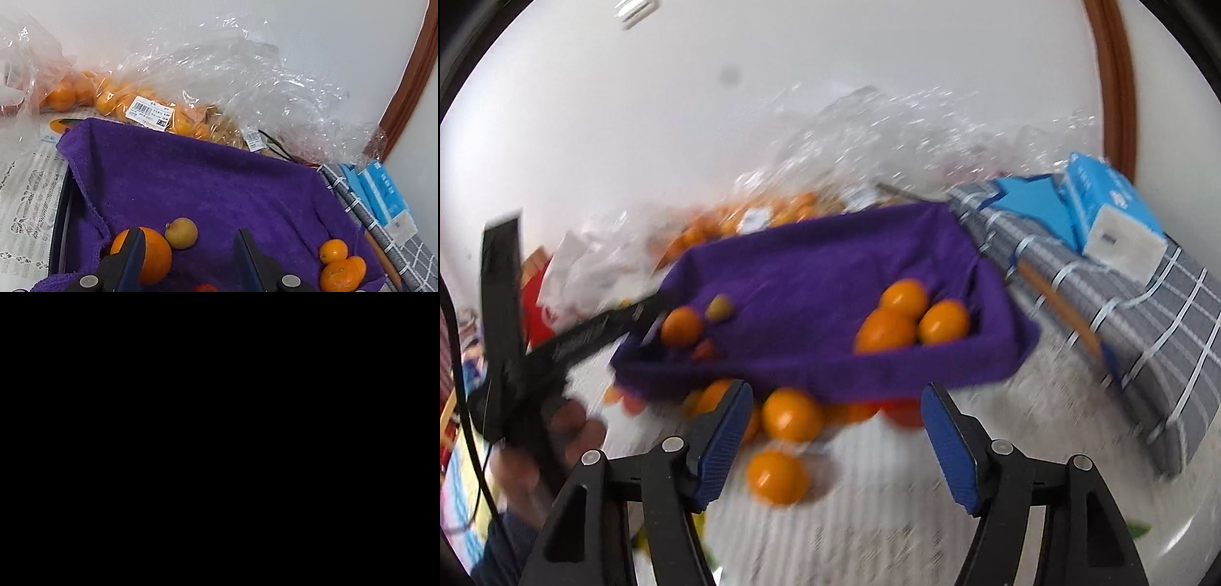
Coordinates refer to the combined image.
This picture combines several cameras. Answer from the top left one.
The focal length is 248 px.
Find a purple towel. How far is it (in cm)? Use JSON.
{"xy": [194, 182], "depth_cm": 27.2}
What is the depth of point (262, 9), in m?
0.355
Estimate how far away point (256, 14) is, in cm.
36.0
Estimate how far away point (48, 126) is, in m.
0.256
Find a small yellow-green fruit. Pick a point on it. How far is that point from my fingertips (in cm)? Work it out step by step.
Where the fingertips would meet: pixel (189, 235), depth: about 13.1 cm
Small yellow-green fruit: pixel (181, 233), depth: about 18.4 cm
Forward = object depth - fingertip depth = 18.4 - 13.1 = 5.3 cm
Right of the fingertips: about -0.7 cm
Down from the fingertips: about 1.3 cm
Straight-line distance = sqrt(forward^2 + right^2 + down^2) = sqrt(5.3^2 + (-0.7)^2 + 1.3^2) = 5.5 cm
